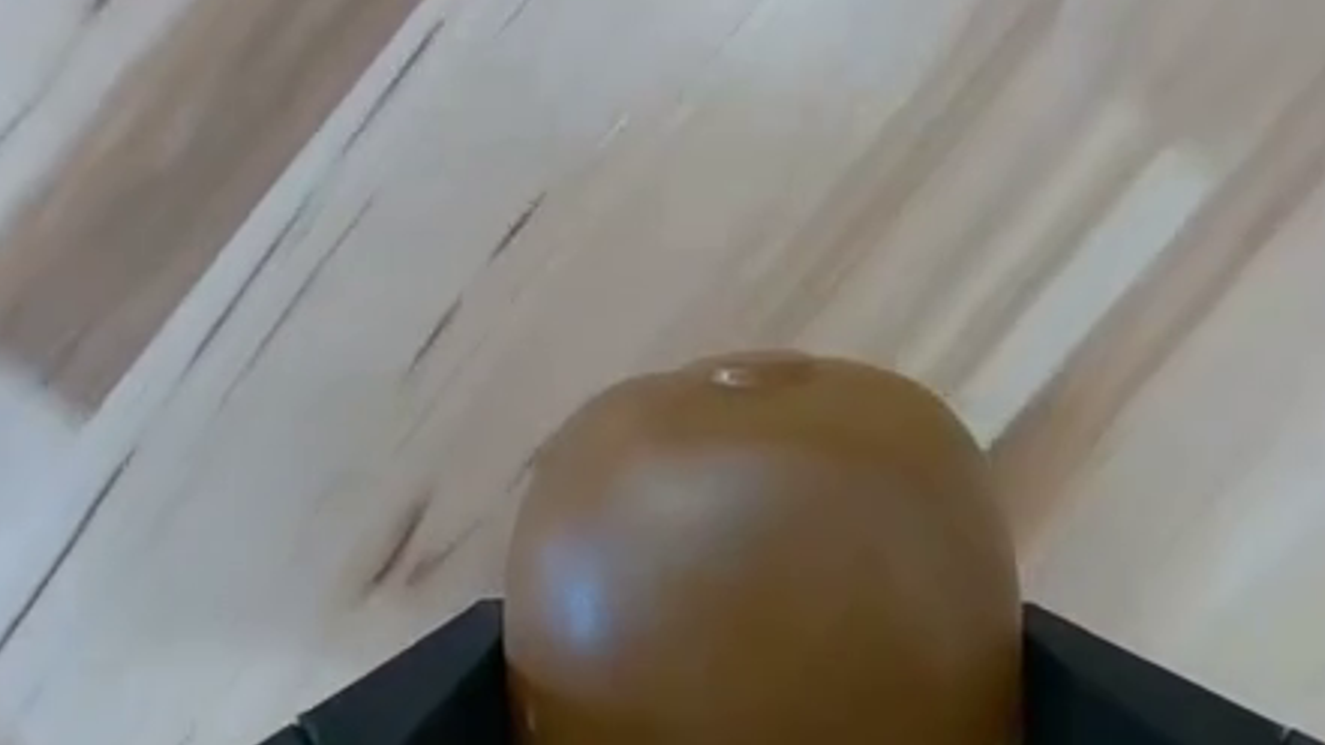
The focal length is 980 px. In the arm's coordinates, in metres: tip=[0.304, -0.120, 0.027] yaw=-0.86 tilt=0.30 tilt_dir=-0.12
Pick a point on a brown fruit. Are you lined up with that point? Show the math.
Brown fruit: pixel (761, 677)
Where the gripper would land: (751, 660)
Gap right in the image ~ -0.008 m
Gap up in the image ~ 0.009 m
Image right, in the arm's axes = (cos(yaw), sin(yaw)) = (cos(-0.86), sin(-0.86)) = (0.652, -0.758)
Image up, in the arm's axes = (-sin(yaw), cos(yaw)) = (0.758, 0.652)
Move = gap right * image right + gap up * image up = -0.008 * (0.652, -0.758) + 0.009 * (0.758, 0.652) = (0.002, 0.012) m
Goal = tip + move = (0.304, -0.120) + (0.002, 0.012) = (0.306, -0.108) m
Length of the move = sqrt(0.002**2 + 0.012**2) = 0.012 m
Lined up (within 0.02 m)? 0.012 < 0.02, so yes
